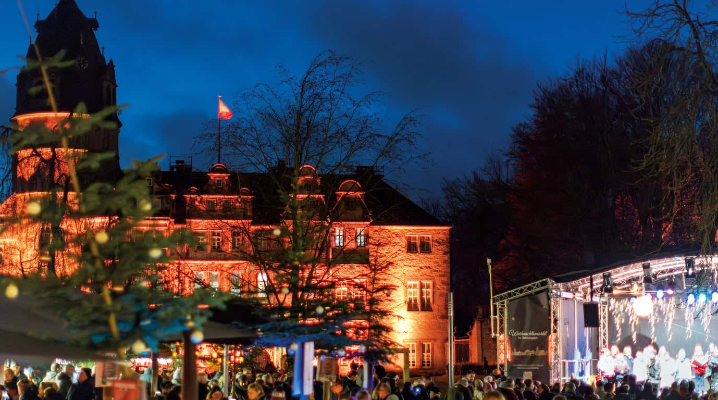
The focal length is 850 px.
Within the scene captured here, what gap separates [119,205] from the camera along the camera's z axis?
5.79 metres

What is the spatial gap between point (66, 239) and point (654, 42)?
7836 mm

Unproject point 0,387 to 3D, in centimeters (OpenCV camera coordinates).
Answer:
(-607, 318, 1443)

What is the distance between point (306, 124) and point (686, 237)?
12773 millimetres

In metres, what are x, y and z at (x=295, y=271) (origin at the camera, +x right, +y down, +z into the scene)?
(-1.31, 1.49, 17.61)

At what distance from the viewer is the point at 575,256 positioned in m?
41.2

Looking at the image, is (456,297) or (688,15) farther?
(456,297)

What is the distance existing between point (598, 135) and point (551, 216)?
4.76m

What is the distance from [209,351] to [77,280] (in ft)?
92.3

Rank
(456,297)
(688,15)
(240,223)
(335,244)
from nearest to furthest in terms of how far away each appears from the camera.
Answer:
1. (688,15)
2. (240,223)
3. (335,244)
4. (456,297)

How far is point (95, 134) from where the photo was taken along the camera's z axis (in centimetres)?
4047

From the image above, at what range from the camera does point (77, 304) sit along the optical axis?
5930 mm

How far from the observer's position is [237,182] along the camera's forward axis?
27814mm

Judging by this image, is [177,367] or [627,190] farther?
[627,190]

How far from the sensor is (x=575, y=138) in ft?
133

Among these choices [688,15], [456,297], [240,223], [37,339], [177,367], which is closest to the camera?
[37,339]

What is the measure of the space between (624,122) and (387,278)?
13476mm

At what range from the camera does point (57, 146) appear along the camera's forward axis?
27.0m

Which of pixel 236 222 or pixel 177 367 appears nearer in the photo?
pixel 177 367

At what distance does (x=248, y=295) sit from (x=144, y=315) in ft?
38.6

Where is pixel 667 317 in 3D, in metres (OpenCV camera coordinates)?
(11.16, 4.27, 30.64)

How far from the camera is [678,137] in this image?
10097 mm

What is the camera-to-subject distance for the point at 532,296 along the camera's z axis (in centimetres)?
2575
